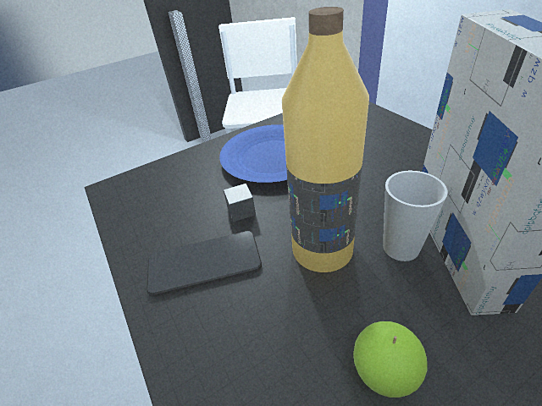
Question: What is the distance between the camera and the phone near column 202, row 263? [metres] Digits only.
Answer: 0.484

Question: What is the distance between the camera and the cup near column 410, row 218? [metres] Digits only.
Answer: 0.403

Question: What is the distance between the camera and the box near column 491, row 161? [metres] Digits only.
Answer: 0.336

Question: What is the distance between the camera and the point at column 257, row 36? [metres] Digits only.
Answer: 1.888

